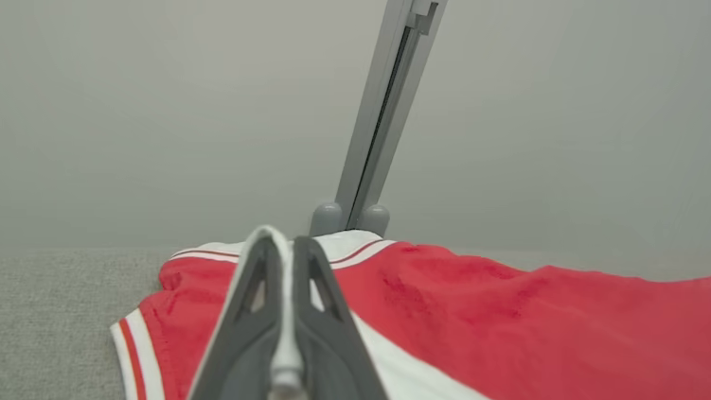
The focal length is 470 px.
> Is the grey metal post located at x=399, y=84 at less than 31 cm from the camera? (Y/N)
N
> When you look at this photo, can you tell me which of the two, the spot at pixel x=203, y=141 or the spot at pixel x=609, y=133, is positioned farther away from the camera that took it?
The spot at pixel x=609, y=133 lies farther out.
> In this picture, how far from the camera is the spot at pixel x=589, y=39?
Around 62.1 cm.
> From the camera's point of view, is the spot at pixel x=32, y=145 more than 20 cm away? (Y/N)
Y
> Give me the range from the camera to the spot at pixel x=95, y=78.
That's 45.9 cm.
